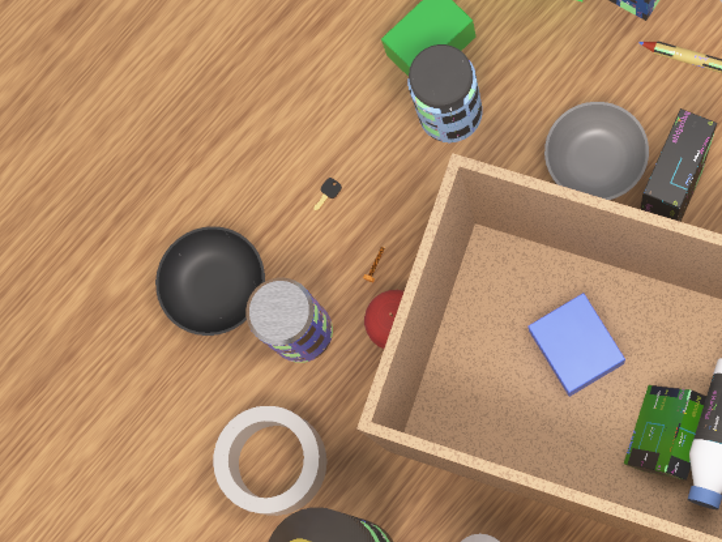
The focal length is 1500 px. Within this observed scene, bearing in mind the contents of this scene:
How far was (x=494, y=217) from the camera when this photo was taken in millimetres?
1492

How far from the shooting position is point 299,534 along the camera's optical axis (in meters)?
1.235

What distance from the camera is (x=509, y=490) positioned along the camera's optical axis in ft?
4.767

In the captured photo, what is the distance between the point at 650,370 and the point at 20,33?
30.50 inches

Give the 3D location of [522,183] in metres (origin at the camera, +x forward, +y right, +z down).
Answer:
(1.329, 0.143, -0.078)

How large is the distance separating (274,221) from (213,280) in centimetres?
8.9

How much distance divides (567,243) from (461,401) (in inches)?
7.54

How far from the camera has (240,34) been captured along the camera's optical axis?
1633 millimetres

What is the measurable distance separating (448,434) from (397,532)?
0.110m

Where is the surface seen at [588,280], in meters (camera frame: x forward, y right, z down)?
(1.522, 0.231, 0.009)

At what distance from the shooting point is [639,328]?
4.936 feet

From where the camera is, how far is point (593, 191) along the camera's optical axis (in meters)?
1.532

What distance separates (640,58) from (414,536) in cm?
54.7

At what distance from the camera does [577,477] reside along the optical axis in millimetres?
1483

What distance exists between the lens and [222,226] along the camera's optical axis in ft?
5.220

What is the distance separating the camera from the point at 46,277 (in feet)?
5.272

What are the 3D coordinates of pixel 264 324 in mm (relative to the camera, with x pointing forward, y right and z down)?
(1437, -92, 51)
